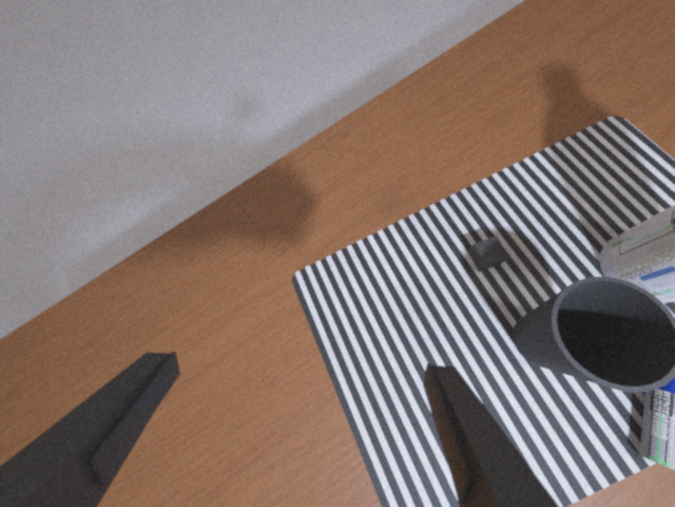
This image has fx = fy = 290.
[request] Camera-to-cup at (x=601, y=335) range, in cm?
[reply] roughly 22.2 centimeters
[request] How big a vertical shift, in the gripper's frame, aims the gripper at the battery at (x=659, y=426), in cm?
[reply] down 13.5 centimeters
[request] Could you estimate how far the point at (x=390, y=184) is from the fingertips of the gripper, in cm?
[reply] roughly 29.3 centimeters
[request] Figure out the three-component gripper-frame offset to the point at (x=36, y=416). I need it in cm.
[reply] left 33.1 centimeters, down 22.7 centimeters and forward 15.5 centimeters
[request] Need depth of the battery at (x=659, y=426) from the camera. I need it in cm.
[reply] roughly 21.4 centimeters
